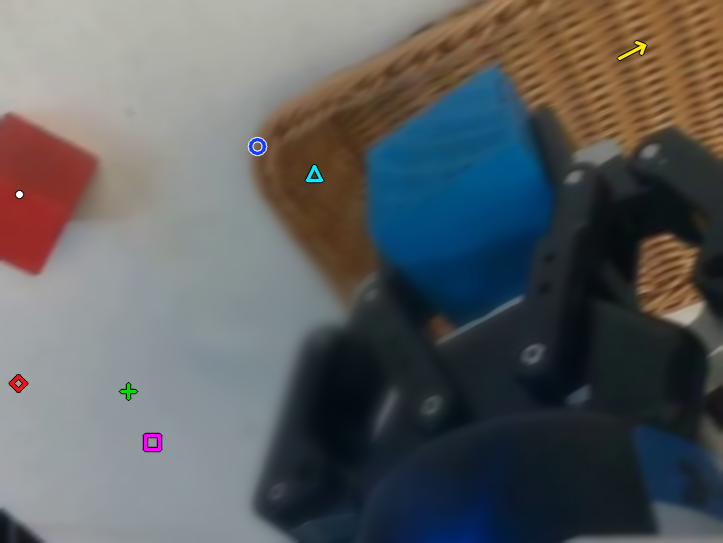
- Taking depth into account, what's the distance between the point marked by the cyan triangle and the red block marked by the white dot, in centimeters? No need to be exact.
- 14 cm
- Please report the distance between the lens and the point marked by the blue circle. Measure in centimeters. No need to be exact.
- 35 cm
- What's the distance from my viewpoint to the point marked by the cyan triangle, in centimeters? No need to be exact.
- 39 cm
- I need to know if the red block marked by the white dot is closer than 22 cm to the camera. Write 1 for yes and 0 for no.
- 0
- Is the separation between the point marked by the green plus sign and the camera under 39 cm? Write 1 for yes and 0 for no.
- 0
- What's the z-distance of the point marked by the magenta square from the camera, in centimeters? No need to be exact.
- 58 cm
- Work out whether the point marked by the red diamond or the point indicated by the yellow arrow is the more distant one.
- The point marked by the red diamond
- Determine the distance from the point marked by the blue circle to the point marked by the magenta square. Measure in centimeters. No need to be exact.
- 31 cm
